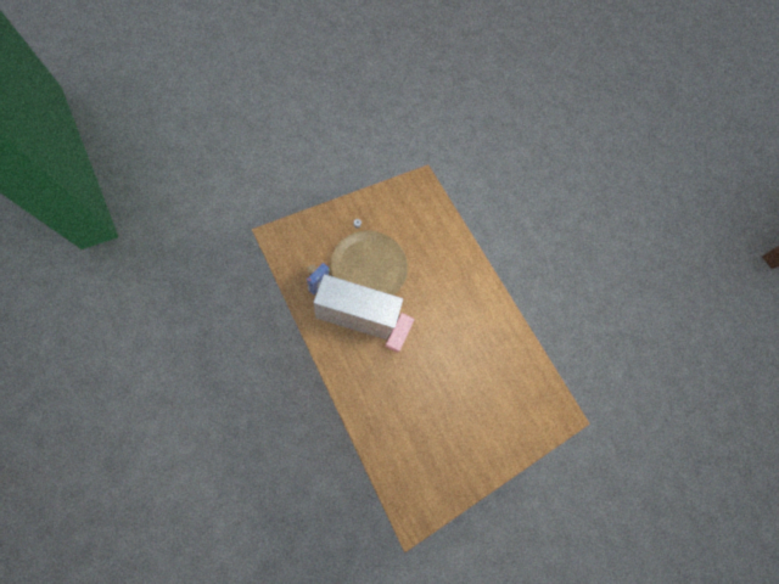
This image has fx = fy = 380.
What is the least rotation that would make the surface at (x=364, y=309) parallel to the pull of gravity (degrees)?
89
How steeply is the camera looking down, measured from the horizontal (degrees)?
69
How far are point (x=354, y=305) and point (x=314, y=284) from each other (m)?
0.14
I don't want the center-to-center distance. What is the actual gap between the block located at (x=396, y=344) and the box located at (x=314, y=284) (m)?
0.23
